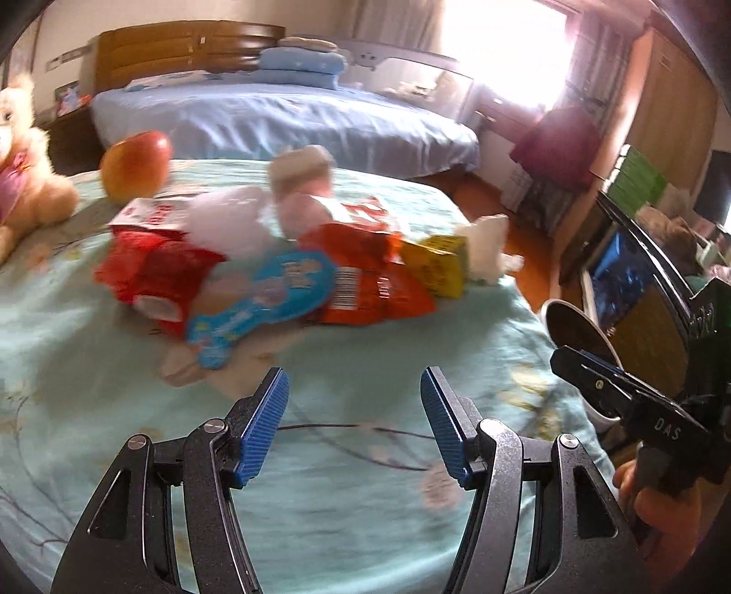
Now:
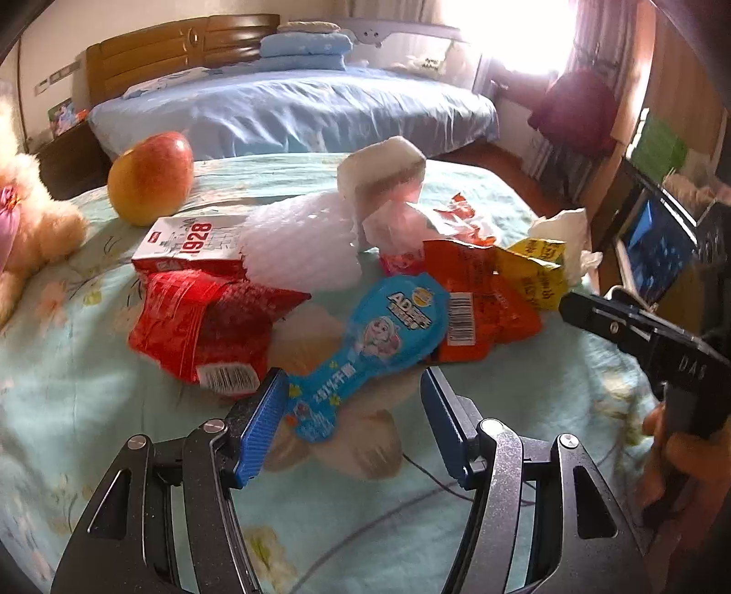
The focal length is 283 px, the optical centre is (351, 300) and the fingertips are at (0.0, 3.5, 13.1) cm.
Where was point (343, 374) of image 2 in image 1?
[241, 317]
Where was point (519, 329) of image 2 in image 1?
[407, 307]
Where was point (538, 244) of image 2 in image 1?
[440, 238]
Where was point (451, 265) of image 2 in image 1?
[342, 245]
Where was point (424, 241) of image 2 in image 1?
[320, 225]
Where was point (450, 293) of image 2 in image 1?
[339, 267]
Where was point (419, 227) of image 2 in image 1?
[318, 214]
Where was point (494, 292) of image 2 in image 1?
[385, 272]
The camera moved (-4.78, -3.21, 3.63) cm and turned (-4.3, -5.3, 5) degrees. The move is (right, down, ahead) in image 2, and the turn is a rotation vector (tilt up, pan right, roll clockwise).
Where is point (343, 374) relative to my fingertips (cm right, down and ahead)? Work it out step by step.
Match in image 1: (241, 317)
Lens distortion: too large to triangulate
Depth by eye ≈ 13.2 cm
Right of the camera = (x - centre x) * depth / focal length = (343 - 351) * 13.2 / 283 = -0.4 cm
Down from the camera = (y - centre y) * depth / focal length = (374 - 300) * 13.2 / 283 = 3.5 cm
From the fingertips = (right, down, depth) - fingertips = (-0.4, 3.5, 13.2) - (0.0, 3.5, 13.1) = (-0.4, 0.0, 0.1) cm
If I closed now, would that point be between the fingertips? yes
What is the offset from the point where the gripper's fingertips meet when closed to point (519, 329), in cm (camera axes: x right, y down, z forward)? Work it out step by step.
Match in image 1: (407, 307)
Lens distortion: too large to triangulate
Depth by eye ≈ 15.2 cm
Right of the camera ≈ 10.4 cm
Down from the camera ≈ 1.8 cm
From the fingertips = (right, down, depth) - fingertips = (10.4, 1.8, 15.2) - (0.0, 3.5, 13.1) = (10.4, -1.7, 2.1) cm
If I closed now, would that point be between the fingertips? no
